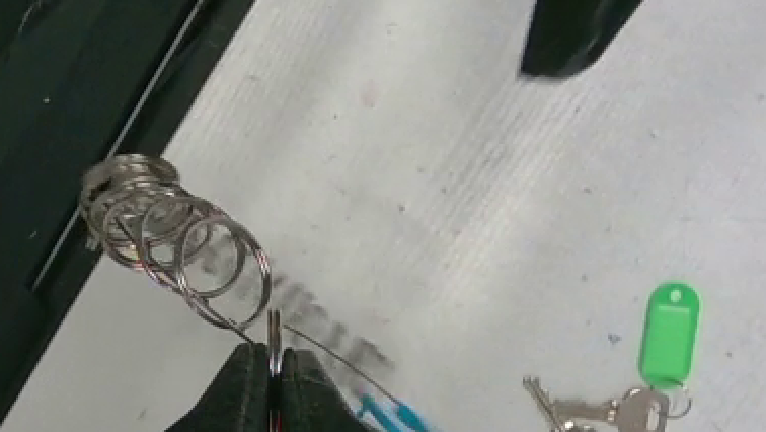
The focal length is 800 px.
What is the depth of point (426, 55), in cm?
35.9
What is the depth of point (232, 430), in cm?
10.1
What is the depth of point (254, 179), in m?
0.37
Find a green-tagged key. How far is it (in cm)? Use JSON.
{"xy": [673, 303], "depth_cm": 36.0}
